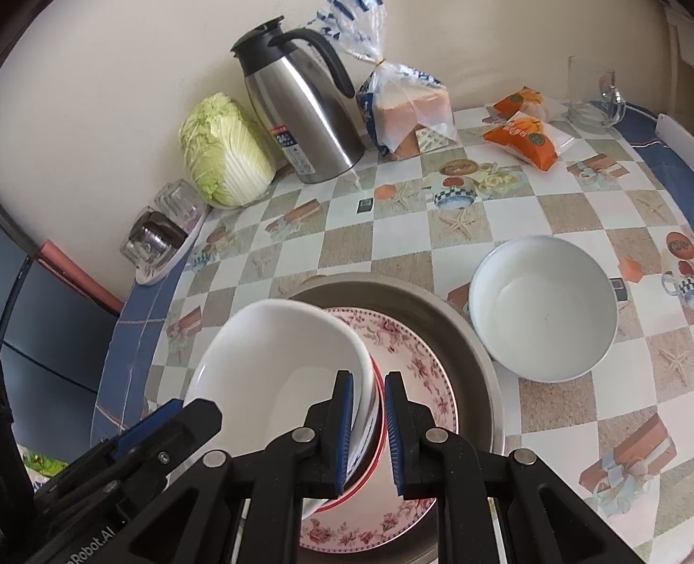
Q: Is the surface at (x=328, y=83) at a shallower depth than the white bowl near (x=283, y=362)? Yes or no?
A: no
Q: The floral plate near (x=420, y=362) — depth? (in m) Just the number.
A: 0.184
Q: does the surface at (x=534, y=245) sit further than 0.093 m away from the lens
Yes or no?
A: yes
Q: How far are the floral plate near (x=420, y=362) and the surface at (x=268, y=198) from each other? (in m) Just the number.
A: 0.424
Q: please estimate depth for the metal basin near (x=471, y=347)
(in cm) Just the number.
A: 16.4
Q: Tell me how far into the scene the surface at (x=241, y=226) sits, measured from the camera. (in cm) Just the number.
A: 48.3
